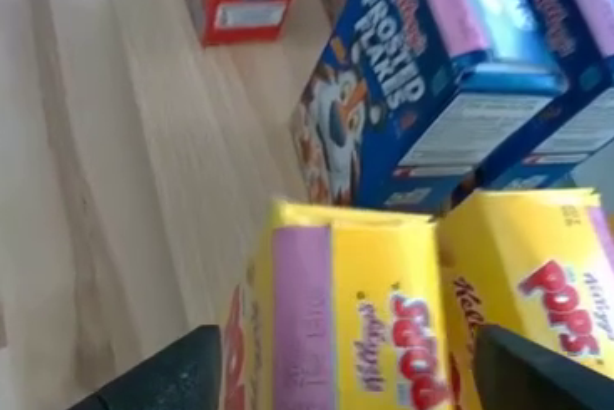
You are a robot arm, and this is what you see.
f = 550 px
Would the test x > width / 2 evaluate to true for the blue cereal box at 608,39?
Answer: yes
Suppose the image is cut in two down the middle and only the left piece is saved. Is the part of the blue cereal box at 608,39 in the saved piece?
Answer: no
